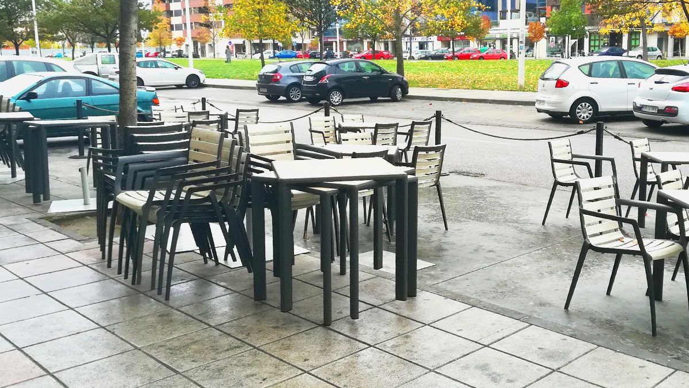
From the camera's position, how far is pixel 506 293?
18.9 feet

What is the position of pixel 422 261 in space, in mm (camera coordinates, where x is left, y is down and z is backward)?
(-683, 594, -6680)

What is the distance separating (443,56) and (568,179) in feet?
221

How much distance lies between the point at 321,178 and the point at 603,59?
585 inches

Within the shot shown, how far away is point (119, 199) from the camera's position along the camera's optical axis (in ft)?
20.5

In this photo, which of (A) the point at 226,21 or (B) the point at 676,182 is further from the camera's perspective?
(A) the point at 226,21

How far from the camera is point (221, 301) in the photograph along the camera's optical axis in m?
5.57

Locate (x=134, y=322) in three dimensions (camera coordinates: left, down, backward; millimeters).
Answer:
(1410, 862, -5118)

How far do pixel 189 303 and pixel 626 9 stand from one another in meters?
29.2

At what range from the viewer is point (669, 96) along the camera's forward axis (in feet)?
51.1

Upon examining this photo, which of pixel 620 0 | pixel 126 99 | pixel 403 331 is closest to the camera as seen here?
pixel 403 331

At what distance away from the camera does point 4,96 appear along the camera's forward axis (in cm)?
1540

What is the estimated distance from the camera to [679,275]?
6210mm

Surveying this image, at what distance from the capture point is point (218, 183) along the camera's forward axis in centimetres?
601

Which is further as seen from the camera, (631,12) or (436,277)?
(631,12)

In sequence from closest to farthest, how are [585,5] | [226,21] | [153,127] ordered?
1. [153,127]
2. [226,21]
3. [585,5]

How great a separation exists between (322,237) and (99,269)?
2.39 metres

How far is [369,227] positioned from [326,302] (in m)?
3.07

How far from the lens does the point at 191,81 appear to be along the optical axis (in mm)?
35907

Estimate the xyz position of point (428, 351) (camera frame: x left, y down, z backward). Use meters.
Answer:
(-0.50, 0.94, -4.57)

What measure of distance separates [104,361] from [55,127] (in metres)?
5.91

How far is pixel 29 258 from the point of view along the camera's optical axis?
683cm

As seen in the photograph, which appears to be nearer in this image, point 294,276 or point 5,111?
point 294,276
